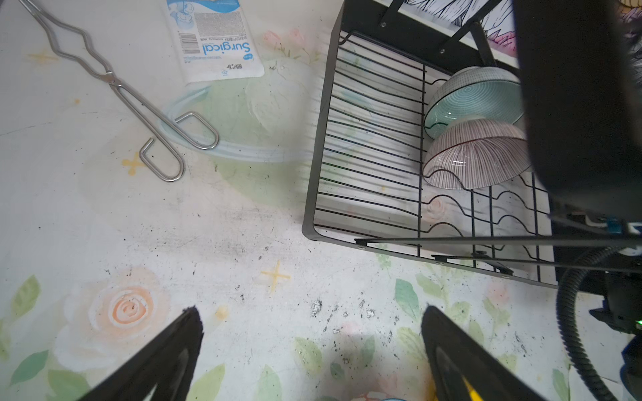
Should someone who says the white surgical packet seen at x=215, y=47 appears left of the gripper in the wrist camera view be corrected? -> no
Pulling the pink bowl seen at x=478, y=152 to centre it in the picture: is the leading edge its right or left side? -> left
